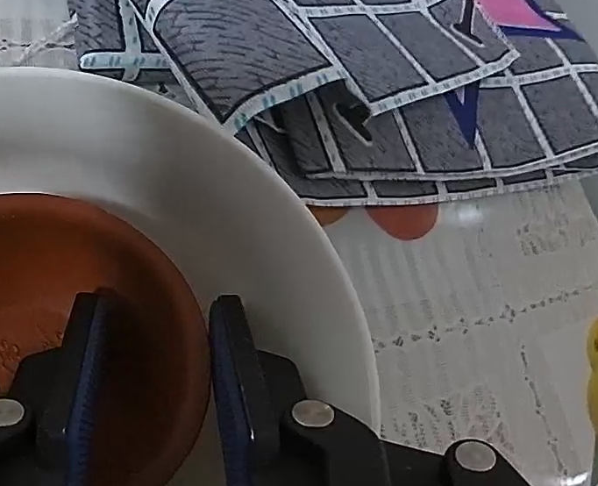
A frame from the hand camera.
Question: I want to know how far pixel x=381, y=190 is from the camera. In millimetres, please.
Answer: 178mm

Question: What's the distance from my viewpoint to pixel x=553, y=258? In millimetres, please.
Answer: 227mm

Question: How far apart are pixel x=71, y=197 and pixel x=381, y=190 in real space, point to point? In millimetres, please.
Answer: 105mm

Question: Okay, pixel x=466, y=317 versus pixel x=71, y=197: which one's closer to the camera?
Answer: pixel x=71, y=197

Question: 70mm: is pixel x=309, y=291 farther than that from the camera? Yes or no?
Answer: yes

